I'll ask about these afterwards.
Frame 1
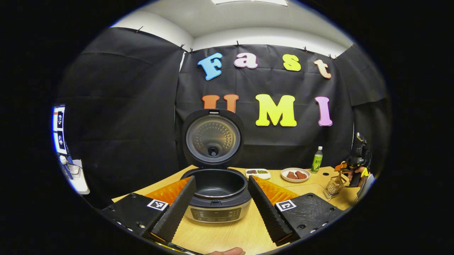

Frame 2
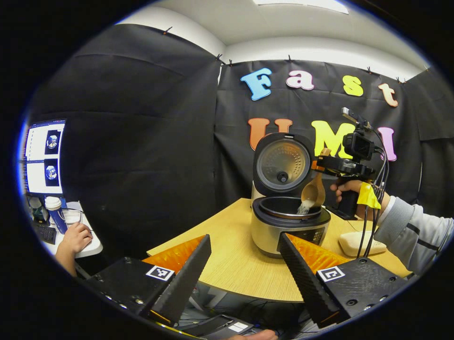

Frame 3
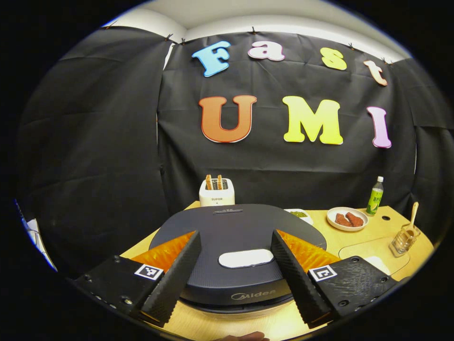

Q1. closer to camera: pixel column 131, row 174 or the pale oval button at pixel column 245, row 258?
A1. pale oval button at pixel column 245, row 258

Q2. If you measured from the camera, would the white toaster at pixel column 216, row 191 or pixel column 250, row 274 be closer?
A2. pixel column 250, row 274

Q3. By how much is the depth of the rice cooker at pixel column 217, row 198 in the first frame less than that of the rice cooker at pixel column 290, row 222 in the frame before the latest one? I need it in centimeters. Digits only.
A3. 10.4

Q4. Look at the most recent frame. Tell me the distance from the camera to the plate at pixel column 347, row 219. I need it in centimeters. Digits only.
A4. 44.7

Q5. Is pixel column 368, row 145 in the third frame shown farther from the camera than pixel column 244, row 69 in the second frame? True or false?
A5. False

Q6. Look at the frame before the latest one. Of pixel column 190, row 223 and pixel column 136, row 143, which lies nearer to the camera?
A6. pixel column 136, row 143

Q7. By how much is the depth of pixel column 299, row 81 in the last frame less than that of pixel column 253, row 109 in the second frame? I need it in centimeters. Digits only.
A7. 42.3

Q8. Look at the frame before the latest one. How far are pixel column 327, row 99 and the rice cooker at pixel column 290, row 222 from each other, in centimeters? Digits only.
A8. 106.2

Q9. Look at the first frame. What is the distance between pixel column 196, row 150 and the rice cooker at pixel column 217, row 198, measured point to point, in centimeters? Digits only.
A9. 24.0

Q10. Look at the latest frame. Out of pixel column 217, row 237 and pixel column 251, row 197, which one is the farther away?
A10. pixel column 251, row 197

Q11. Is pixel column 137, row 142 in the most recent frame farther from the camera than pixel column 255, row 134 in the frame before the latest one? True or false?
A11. False

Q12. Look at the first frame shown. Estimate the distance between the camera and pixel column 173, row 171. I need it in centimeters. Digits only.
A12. 92.2

